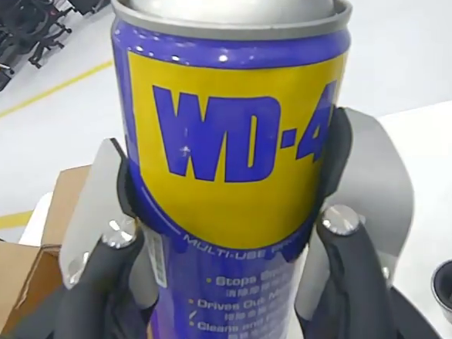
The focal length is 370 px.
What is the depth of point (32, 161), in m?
2.67
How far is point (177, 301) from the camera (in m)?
0.11
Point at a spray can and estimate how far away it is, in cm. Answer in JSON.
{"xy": [231, 40], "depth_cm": 7.6}
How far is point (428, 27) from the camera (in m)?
1.49
